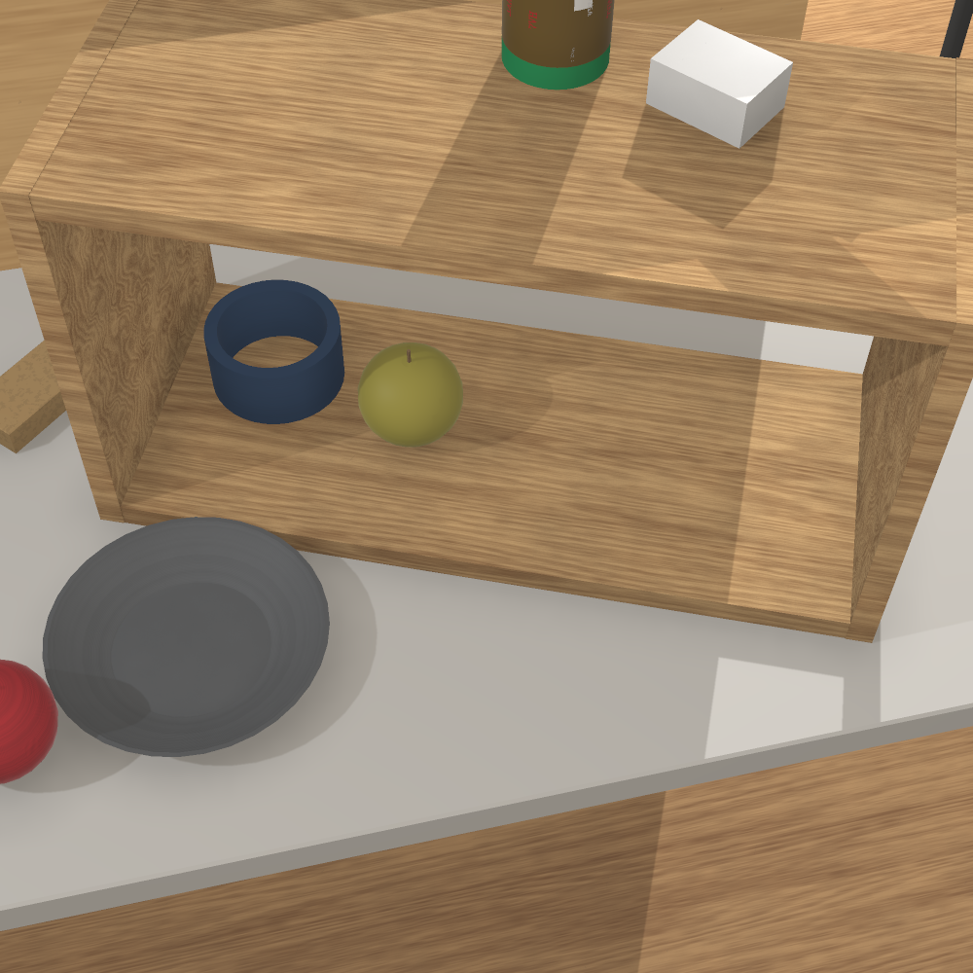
Would you say the box at pixel (28, 399) is behind the block at pixel (718, 83), depth-wise, from the camera's view? Yes or no? -> yes
Which sits further from the lens, point (79, 196) or the plate at pixel (186, 636)? -> the plate at pixel (186, 636)
I'm checking: point (683, 537) further than 47cm from the camera? Yes or no? -> yes
Compare the depth of point (313, 266) and point (882, 203); which is closer to the camera? -> point (882, 203)
Please determine how far apart the plate at pixel (186, 636) and the box at pixel (28, 399) are. -> around 22.6cm
Of point (257, 482) and point (174, 57), which has the smaller depth? -> point (174, 57)
How far apart are the block at pixel (718, 83) and point (174, 57) in real space, point to point? -> around 31.2cm
